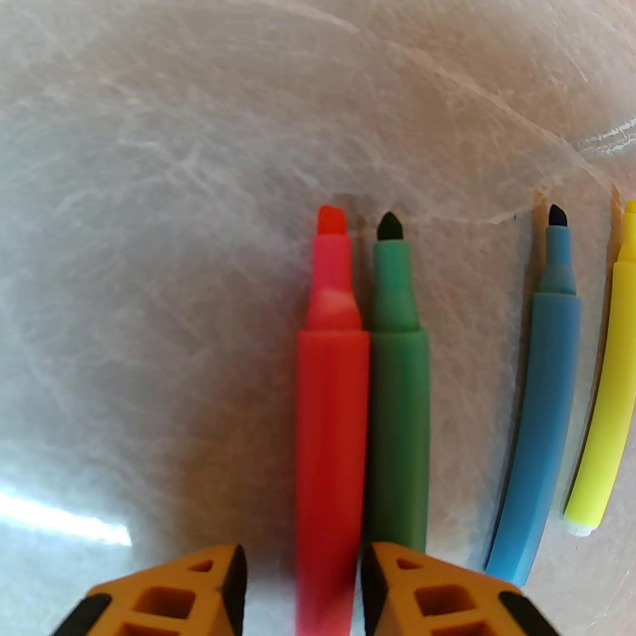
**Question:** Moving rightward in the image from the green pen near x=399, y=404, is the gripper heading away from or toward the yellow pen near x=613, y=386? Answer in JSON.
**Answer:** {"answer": "toward"}

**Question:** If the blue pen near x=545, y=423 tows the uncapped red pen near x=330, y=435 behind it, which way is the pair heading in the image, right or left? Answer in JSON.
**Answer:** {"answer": "right"}

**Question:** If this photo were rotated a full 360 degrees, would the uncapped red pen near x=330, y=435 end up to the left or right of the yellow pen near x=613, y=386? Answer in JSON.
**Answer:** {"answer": "left"}

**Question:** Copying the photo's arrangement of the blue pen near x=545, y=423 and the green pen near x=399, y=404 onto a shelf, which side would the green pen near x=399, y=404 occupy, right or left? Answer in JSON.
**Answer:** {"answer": "left"}

